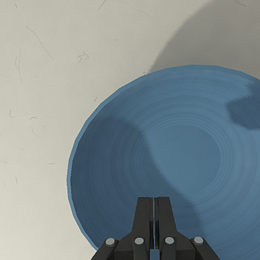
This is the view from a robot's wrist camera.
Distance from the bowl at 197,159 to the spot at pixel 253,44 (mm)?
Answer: Roughly 119 mm.
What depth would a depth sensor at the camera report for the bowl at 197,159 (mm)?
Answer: Approximately 237 mm.
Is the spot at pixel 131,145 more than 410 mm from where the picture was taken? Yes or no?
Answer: No
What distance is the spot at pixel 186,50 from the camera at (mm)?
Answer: That's 212 mm.
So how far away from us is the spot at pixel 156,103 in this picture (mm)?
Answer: 211 mm, roughly.
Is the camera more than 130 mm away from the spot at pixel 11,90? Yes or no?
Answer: Yes
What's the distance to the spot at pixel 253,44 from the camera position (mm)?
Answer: Maybe 205 mm.
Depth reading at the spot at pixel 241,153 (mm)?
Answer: Roughly 224 mm from the viewpoint.
